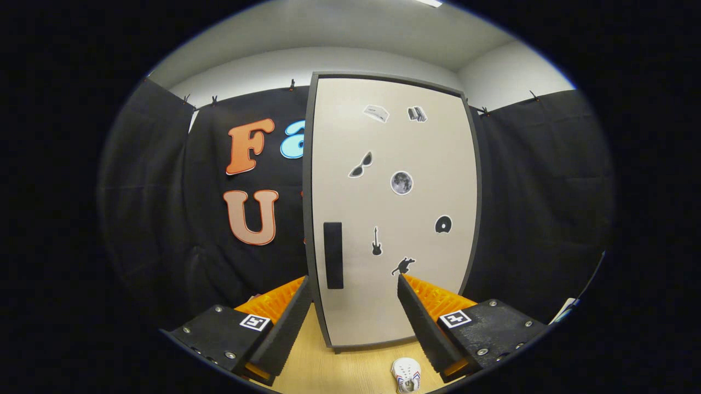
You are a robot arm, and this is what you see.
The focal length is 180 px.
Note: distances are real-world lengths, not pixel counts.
<question>From the spot at pixel 411,87, how far is the spot at pixel 264,185?</question>
<answer>756mm.</answer>
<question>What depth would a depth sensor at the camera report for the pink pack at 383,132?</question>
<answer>Can't see any pink pack.</answer>
<question>Checking: how far is the spot at pixel 233,220 from my camera right now?</question>
<answer>759mm.</answer>
